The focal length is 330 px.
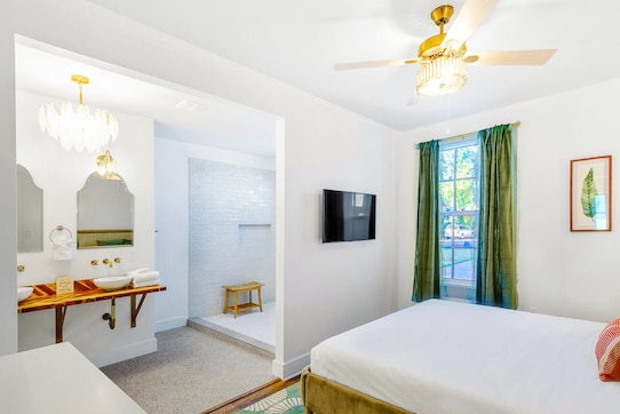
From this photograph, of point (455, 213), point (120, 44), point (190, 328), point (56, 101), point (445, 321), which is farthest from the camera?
point (190, 328)

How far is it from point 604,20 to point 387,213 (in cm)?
262

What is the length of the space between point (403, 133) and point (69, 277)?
3.91m

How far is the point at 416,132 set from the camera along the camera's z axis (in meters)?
4.02

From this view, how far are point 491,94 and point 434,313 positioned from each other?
2.06 m

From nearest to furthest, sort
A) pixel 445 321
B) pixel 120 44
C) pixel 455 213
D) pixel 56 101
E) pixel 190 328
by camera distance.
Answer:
1. pixel 120 44
2. pixel 445 321
3. pixel 56 101
4. pixel 455 213
5. pixel 190 328

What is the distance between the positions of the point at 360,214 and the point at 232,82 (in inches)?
73.4

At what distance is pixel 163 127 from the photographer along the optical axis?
12.7 ft

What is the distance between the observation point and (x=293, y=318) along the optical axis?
9.66 ft

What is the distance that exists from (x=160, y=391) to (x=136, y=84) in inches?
97.5

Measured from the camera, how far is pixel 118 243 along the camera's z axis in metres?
3.45

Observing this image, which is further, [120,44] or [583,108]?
[583,108]

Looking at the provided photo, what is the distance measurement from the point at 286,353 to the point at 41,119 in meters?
2.62

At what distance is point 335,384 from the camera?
6.47 feet

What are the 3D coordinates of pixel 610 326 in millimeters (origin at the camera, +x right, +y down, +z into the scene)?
(1834, 730, 1934)

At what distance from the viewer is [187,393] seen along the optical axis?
8.62 ft

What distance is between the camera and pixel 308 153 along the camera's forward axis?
123 inches

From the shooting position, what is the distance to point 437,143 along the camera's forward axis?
12.2 feet

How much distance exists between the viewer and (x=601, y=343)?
177 centimetres

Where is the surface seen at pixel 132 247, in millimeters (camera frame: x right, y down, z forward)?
(-1870, 430, 3515)

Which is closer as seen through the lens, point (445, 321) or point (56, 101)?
point (445, 321)

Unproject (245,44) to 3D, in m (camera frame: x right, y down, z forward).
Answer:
(-0.43, -1.09, 2.22)

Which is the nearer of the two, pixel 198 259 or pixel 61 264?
pixel 61 264
